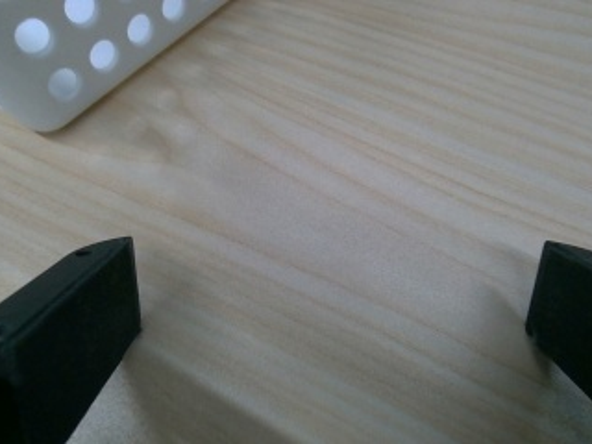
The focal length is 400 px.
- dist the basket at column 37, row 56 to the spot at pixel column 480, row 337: 12.6 cm
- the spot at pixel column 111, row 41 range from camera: 11.1 cm
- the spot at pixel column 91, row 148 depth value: 12.0 cm
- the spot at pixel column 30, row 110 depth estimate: 10.6 cm
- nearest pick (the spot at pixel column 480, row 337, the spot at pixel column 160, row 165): the spot at pixel column 480, row 337
